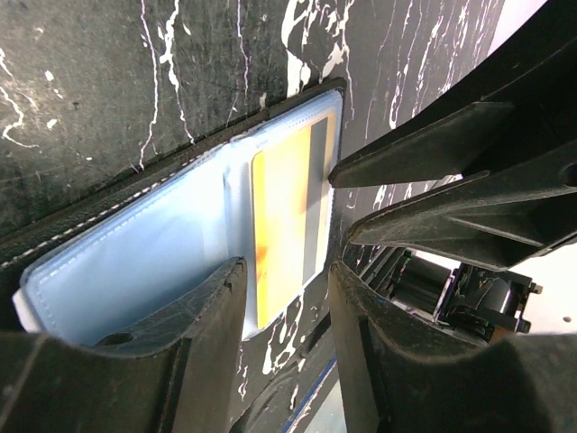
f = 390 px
Farther one, the point at (325,369) or the point at (55,57)? Use a full sentence.

Given the point at (325,369) and the point at (55,57), the farther one from the lens is the point at (325,369).

whats closer to the camera the point at (207,135) or the point at (102,70)
Use a full sentence.

Between the point at (102,70) and the point at (207,135), the nearer to the camera turns out to be the point at (102,70).

in the picture how much farther away the point at (519,228) is than the point at (169,207)
A rough figure will do. Use a full sentence.

Along the optical axis, the point at (519,228) is offset behind the point at (169,207) by 2 inches.

